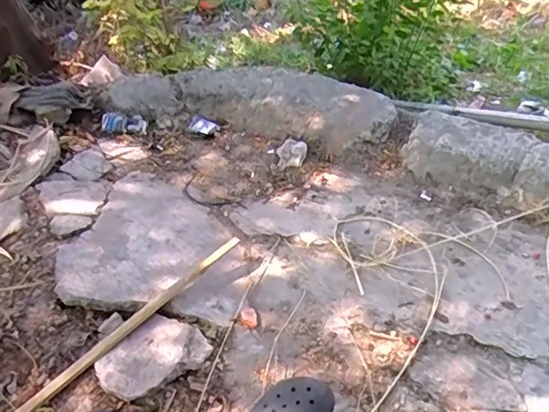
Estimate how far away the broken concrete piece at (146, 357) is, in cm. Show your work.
Edges: (110, 394), (195, 327)
Real size ≈ 22.3 cm
Size in pixels = sqrt((195 - 110)^2 + (394 - 327)^2) = 108 px
Focal length ≈ 510 px
Depth = focal length * real size / size in pixels = 510 * 22.3 / 108 = 105.3 cm
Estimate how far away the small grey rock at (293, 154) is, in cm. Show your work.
Edges: (291, 138), (291, 166)
Real size ≈ 9.1 cm
Size in pixels = 166 - 138 = 28 px
Depth = focal length * real size / size in pixels = 510 * 9.1 / 28 = 165.8 cm
